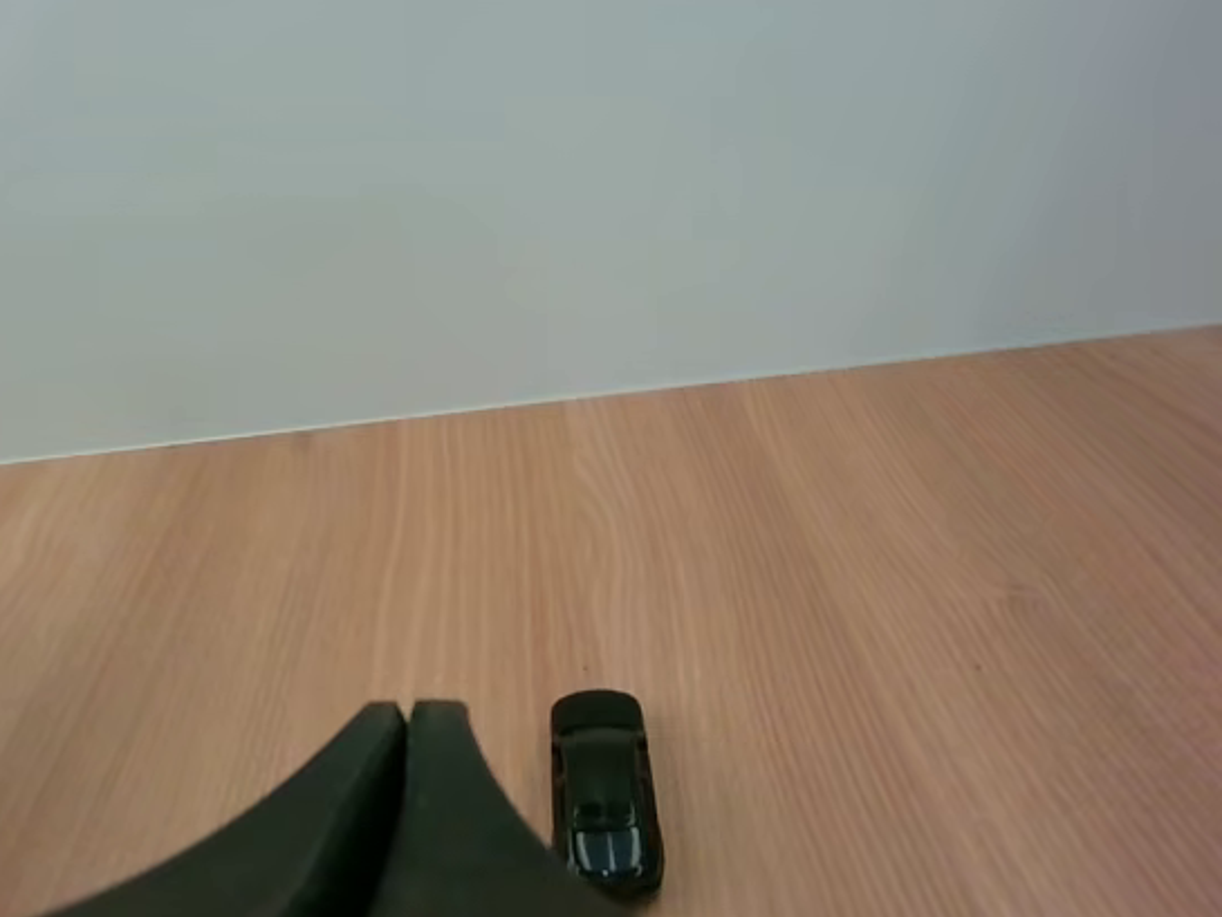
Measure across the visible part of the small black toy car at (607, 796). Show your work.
Actual size ≈ 2.8 cm
Opposite edges: (551, 805), (653, 790)
Apparent size = sqrt((653 - 551)^2 + (805 - 790)^2) = 103 px
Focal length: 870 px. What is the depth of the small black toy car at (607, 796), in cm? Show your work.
Distance = focal length * actual size / apparent size = 870 * 2.8 / 103 = 23.7 cm
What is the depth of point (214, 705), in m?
0.295
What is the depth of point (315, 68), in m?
0.343
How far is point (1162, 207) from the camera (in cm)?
38.5
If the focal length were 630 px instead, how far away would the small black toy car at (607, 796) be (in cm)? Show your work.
Distance = focal length * actual size / apparent size = 630 * 2.8 / 103 = 17.1 cm
